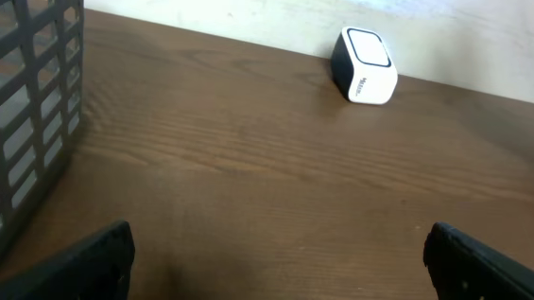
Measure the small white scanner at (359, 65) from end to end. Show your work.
Real size ≈ 11.6 cm
Edges: (331, 60), (396, 73)
Size in the image = sqrt((396 - 331)^2 + (73 - 60)^2) = 66 px
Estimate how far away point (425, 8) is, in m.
0.587
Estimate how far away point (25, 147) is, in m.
0.186
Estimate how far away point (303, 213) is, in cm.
30.8
